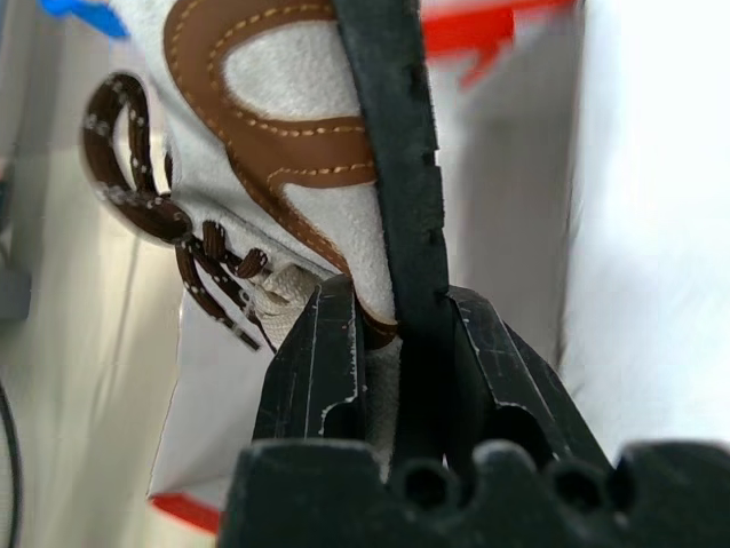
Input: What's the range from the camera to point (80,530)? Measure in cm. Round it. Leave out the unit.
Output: 30
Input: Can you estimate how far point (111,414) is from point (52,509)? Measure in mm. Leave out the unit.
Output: 82
